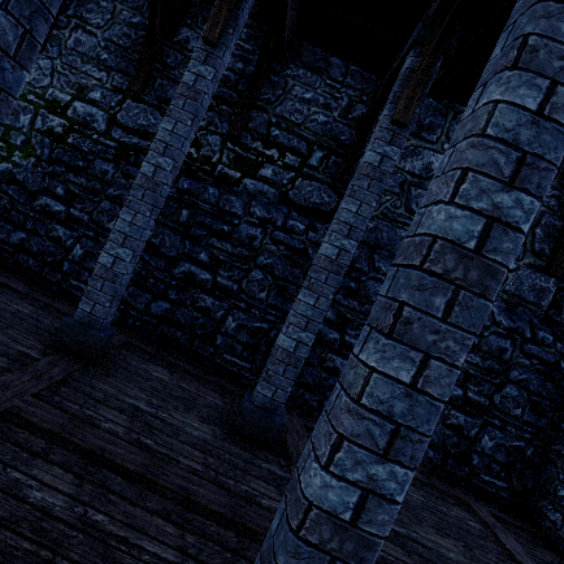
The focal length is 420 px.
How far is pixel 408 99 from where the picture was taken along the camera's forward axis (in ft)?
15.9

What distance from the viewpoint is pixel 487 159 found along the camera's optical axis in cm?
177

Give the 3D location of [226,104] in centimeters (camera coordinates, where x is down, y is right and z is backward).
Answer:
(-328, -104, -743)

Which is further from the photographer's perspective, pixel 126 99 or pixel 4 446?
pixel 126 99

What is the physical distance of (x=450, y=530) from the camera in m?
5.37

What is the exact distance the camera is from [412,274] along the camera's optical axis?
71.1 inches

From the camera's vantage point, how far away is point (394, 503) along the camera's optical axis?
5.93 feet

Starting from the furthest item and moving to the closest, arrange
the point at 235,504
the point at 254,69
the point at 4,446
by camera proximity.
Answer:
the point at 254,69
the point at 235,504
the point at 4,446

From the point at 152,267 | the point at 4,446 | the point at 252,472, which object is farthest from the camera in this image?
the point at 152,267

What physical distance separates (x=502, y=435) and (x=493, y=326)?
1758mm

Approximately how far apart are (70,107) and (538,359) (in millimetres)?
9339

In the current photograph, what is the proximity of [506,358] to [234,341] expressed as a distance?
4534mm

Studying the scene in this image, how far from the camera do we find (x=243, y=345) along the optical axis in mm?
7074

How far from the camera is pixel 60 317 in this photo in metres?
5.95

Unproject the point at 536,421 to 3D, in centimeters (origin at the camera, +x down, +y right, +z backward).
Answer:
(227, 412, -741)

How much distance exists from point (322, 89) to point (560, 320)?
19.2 ft

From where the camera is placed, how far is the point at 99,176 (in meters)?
7.27

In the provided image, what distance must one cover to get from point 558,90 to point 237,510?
3.53 m

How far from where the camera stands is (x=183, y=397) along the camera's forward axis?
5.35 meters

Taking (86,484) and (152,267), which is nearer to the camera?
(86,484)

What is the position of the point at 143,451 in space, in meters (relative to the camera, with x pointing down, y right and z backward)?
(1.52, -1.26, -3.71)

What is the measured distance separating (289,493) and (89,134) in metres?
7.45

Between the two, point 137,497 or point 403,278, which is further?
point 137,497
